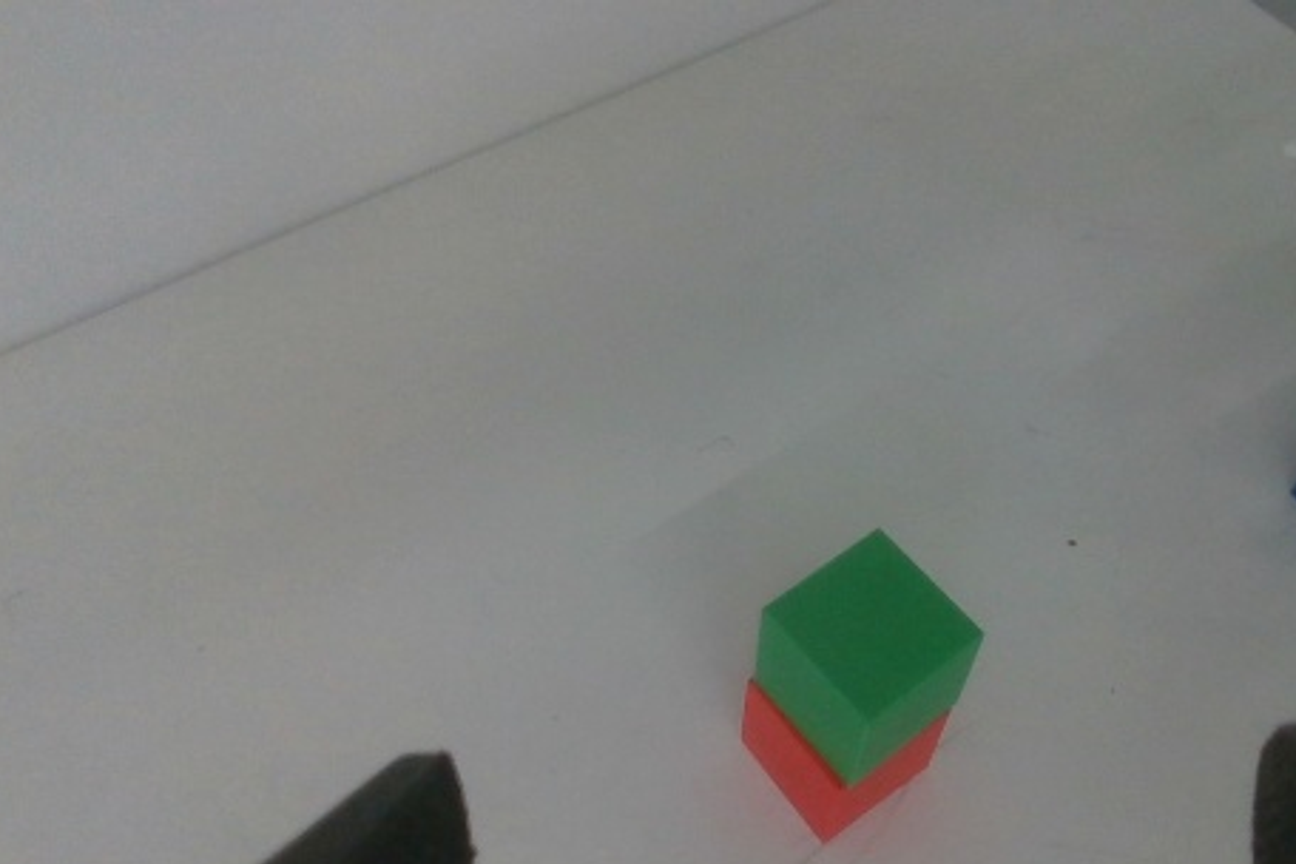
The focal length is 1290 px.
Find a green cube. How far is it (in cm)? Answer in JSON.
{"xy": [871, 640], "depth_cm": 39.3}
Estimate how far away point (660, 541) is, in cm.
55.4
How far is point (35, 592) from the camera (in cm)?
51.7
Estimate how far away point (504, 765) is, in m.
0.49
